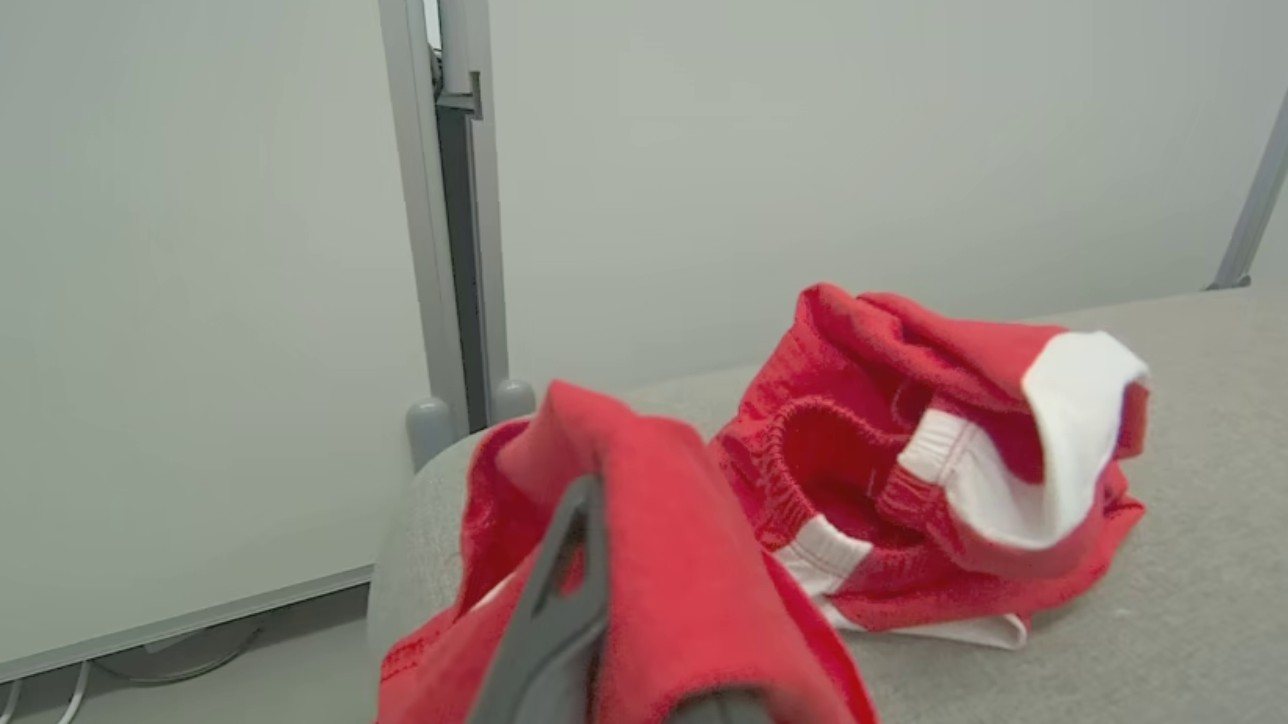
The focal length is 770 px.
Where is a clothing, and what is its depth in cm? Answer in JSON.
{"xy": [925, 438], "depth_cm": 23.0}
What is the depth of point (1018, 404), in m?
0.209
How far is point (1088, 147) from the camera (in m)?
0.866
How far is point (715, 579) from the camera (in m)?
0.076
